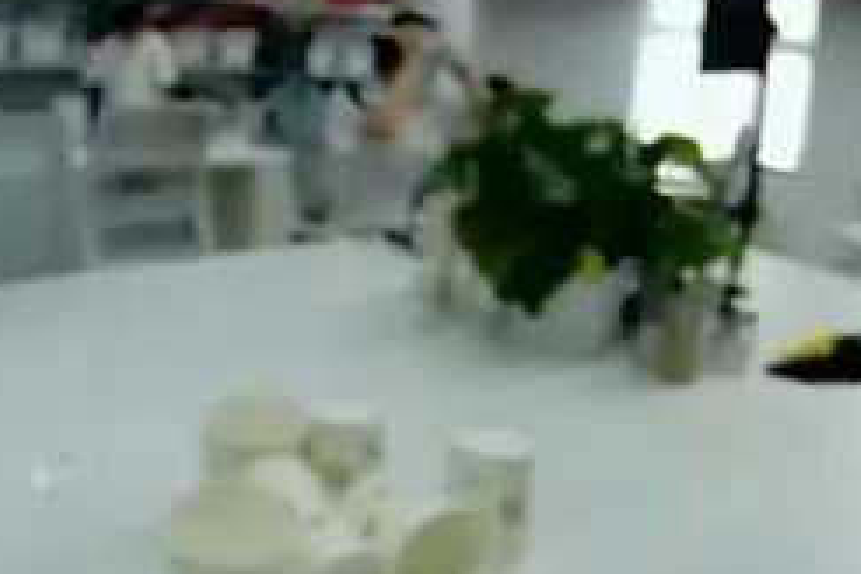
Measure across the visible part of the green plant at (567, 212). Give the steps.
Real size ~ 34.1 cm
Opposite edges: (432, 168), (715, 260)
Apparent size = sqrt((715 - 432)**2 + (260 - 168)**2) = 298 px
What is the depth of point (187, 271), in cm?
111.4
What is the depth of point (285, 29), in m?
4.09
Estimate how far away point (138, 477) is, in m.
0.53
